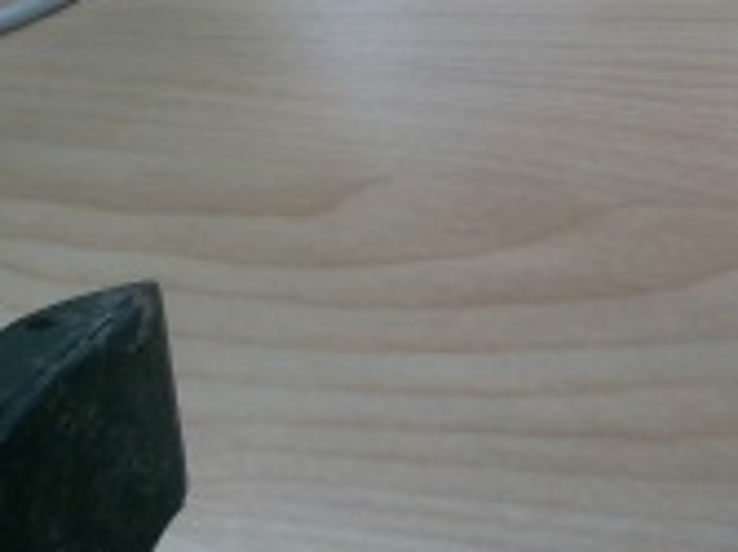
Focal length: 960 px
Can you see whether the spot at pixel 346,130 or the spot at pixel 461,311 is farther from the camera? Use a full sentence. Between the spot at pixel 346,130 and the spot at pixel 461,311, the greater distance from the camera belongs to the spot at pixel 346,130.
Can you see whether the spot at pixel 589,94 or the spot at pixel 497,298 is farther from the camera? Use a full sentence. Between the spot at pixel 589,94 and the spot at pixel 497,298, the greater distance from the camera belongs to the spot at pixel 589,94.
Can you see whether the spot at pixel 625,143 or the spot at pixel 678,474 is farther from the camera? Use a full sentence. Between the spot at pixel 625,143 and the spot at pixel 678,474, the greater distance from the camera belongs to the spot at pixel 625,143.
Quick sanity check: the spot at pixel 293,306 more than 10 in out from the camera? Nope.
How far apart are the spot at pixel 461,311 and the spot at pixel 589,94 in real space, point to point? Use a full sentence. Measured point to point, the spot at pixel 461,311 and the spot at pixel 589,94 are 3 in apart.
